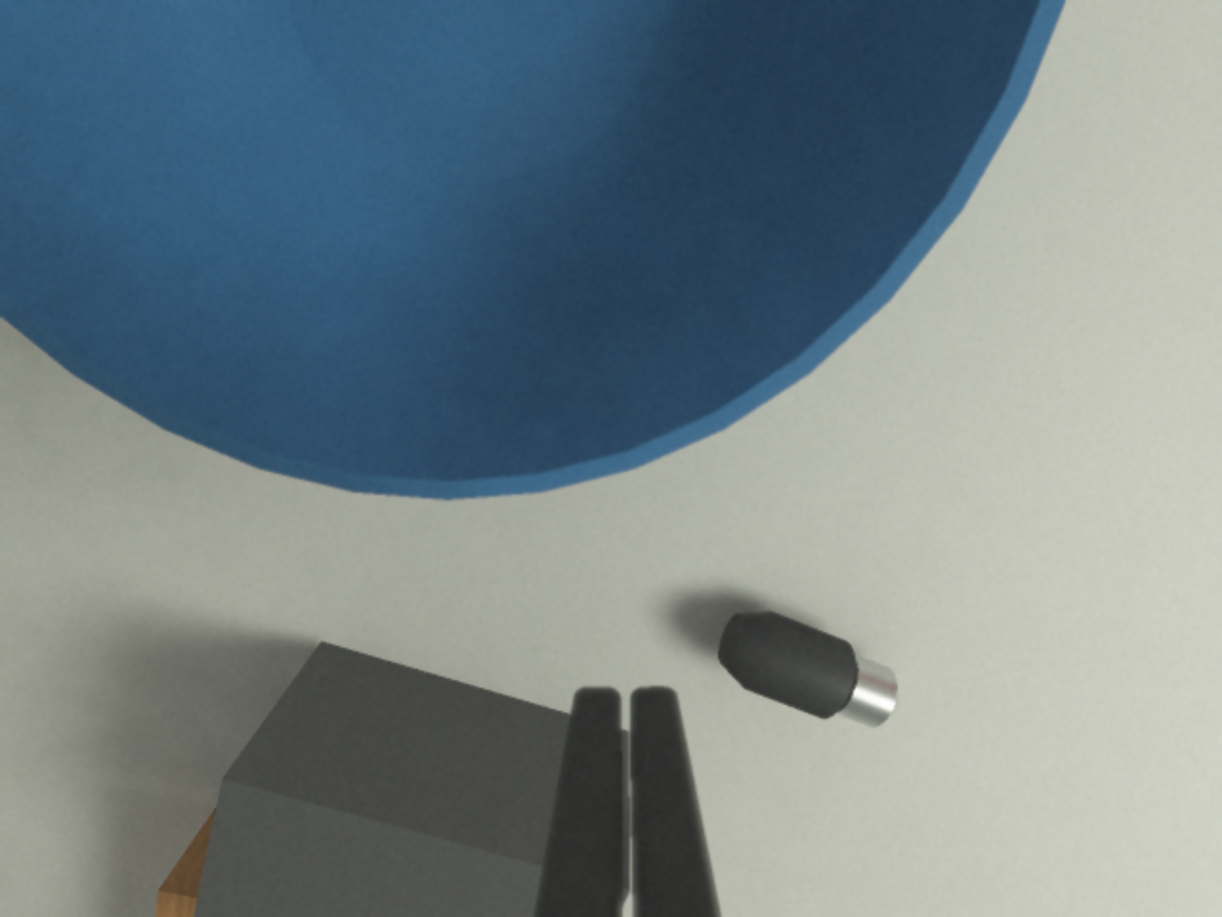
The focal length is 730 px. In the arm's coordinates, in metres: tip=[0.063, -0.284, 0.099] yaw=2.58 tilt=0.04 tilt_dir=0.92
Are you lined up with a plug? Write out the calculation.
Plug: pixel (806, 669)
Going straight down, the gripper lands at: (625, 495)
Gap right in the picture ≈ 0.039 m
Gap up in the picture ≈ -0.033 m
Picture right, in the arm's axes = (cos(yaw), sin(yaw)) = (cos(2.58), sin(2.58)) = (-0.846, 0.533)
Picture up, in the arm's axes = (-sin(yaw), cos(yaw)) = (-0.533, -0.846)
Move = gap right × picture right + gap up × picture up = 0.039 × (-0.846, 0.533) + (-0.033) × (-0.533, -0.846) = (-0.015, 0.049) m
Target = tip + move = (0.063, -0.284) + (-0.015, 0.049) = (0.048, -0.235) m
Distance to move = √((-0.015)² + 0.049²) = 0.051 m
Lined up (within 0.02 m)? 0.051 ≥ 0.02, so no
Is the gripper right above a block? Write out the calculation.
Block: pixel (388, 799)
Going straight down, the gripper lands at: (625, 495)
Gap right in the picture ≈ -0.046 m
Gap up in the picture ≈ -0.048 m
Picture right, in the arm's axes = (cos(yaw), sin(yaw)) = (cos(2.58), sin(2.58)) = (-0.846, 0.533)
Picture up, in the arm's axes = (-sin(yaw), cos(yaw)) = (-0.533, -0.846)
Move = gap right × picture right + gap up × picture up = -0.046 × (-0.846, 0.533) + (-0.048) × (-0.533, -0.846) = (0.065, 0.016) m
Target = tip + move = (0.063, -0.284) + (0.065, 0.016) = (0.128, -0.268) m
Distance to move = √(0.065² + 0.016²) = 0.067 m
Lined up (within 0.02 m)? 0.067 ≥ 0.02, so no
